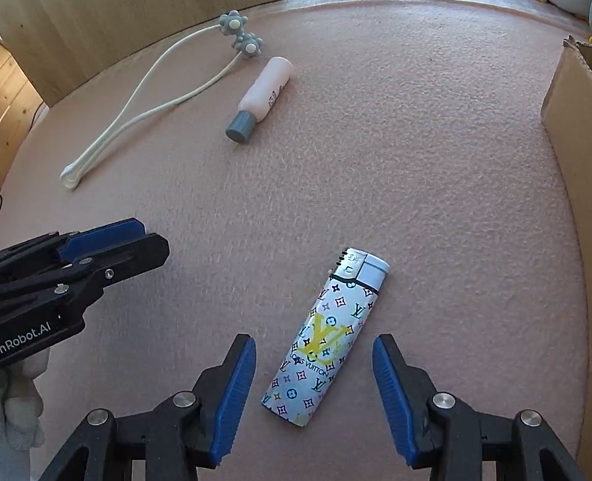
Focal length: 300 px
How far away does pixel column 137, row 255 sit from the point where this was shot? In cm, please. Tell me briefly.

14.5 cm or so.

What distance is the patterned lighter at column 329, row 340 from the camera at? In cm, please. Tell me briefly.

Around 12.1 cm.

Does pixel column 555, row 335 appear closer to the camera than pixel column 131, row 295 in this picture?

Yes.

